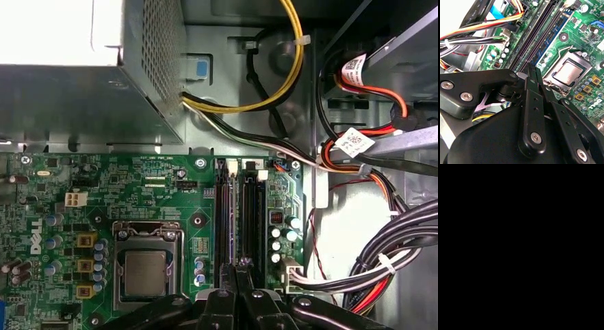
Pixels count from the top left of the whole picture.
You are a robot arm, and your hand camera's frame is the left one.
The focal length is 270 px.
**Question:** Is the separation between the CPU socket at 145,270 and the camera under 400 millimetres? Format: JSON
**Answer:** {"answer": true}

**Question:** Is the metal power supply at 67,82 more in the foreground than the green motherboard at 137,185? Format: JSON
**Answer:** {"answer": true}

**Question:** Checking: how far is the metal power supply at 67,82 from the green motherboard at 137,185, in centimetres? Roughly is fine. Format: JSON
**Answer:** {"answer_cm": 13}

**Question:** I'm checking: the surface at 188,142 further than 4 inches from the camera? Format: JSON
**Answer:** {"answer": true}

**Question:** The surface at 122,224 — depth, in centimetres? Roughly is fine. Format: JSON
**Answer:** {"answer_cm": 20}

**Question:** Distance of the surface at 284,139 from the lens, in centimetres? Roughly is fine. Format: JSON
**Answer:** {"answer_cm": 21}

